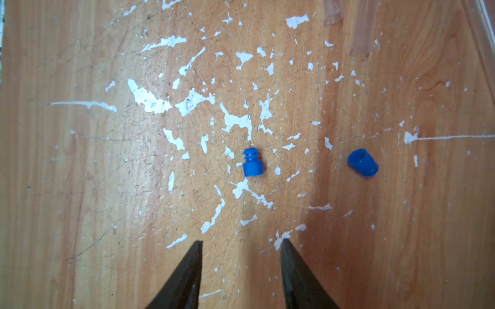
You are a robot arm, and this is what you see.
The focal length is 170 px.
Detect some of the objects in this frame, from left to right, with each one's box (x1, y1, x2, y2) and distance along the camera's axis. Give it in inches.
blue plastic cap: [243, 148, 264, 177], 5.3 in
blue plastic cap: [348, 149, 379, 177], 5.6 in
clear plastic tube: [349, 0, 379, 58], 6.0 in

